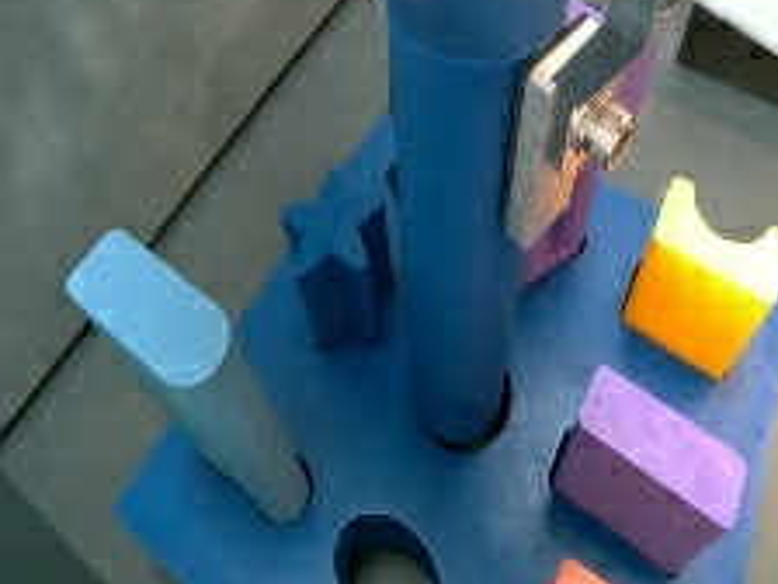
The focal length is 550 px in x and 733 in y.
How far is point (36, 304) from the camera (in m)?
0.30
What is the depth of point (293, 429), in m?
0.24
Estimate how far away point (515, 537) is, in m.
0.22
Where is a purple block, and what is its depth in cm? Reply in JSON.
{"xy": [630, 464], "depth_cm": 17.9}
